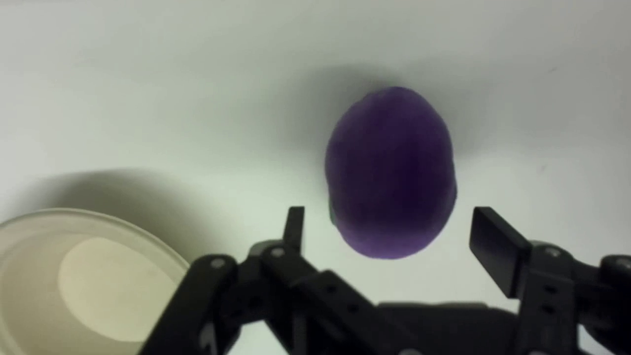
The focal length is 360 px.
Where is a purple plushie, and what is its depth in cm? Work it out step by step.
Pixel: (391, 172)
Opposite edges: (327, 181), (454, 165)
Size in the image = √((454 - 327)² + (181 - 165)²) = 128 px
Actual size ≈ 5.8 cm
Depth = focal length × actual size / size in the image = 360 × 5.8 / 128 = 16.3 cm
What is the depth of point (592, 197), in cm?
22.5
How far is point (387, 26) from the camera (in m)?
0.19
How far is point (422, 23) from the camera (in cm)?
19.1
